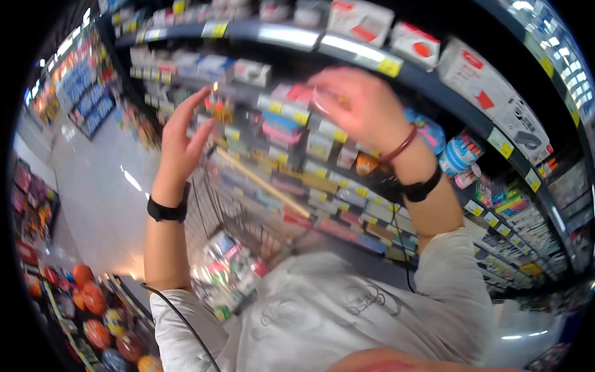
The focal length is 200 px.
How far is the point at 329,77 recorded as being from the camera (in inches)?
8.14

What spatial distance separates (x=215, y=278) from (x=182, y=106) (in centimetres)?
95.0

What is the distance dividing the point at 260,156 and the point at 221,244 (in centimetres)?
53.5

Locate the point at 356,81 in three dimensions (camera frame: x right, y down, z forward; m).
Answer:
(0.065, -0.119, 0.195)

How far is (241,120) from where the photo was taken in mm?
822

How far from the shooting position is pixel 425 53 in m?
0.256

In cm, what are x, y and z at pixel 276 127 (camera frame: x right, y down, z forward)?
(-7.5, -20.3, 66.5)

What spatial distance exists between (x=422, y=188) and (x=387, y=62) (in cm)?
23.8

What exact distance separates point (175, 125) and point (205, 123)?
0.149 ft

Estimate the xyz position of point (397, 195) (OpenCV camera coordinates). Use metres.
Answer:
(0.155, 0.015, 0.278)

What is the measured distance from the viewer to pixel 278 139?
2.355ft

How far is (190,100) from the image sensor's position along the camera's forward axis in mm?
237

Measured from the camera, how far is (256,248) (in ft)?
3.410

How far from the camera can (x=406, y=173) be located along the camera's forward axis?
22.5 cm

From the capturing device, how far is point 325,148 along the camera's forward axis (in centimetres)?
69.6

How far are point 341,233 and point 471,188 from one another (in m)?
0.922

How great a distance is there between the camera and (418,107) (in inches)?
17.12

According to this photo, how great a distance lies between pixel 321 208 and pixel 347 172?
0.420 m
